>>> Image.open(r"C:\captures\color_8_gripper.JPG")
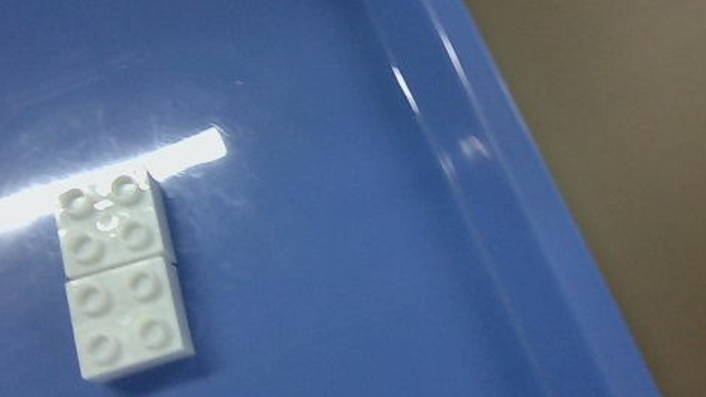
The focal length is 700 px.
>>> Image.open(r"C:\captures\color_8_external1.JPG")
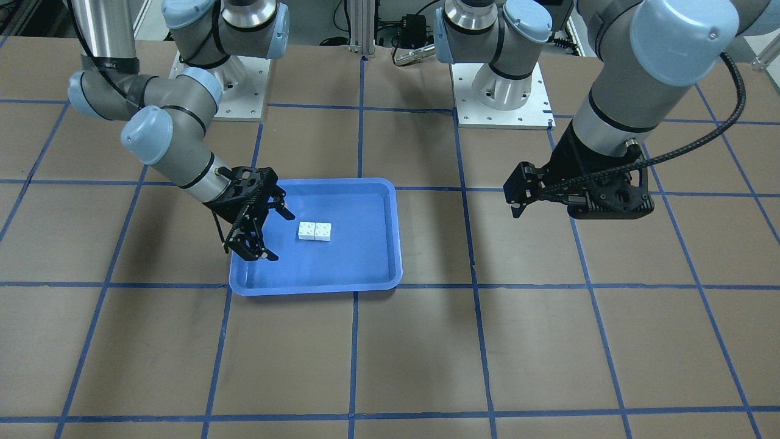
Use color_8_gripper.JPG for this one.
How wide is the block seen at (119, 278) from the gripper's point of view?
3.4 cm or so.
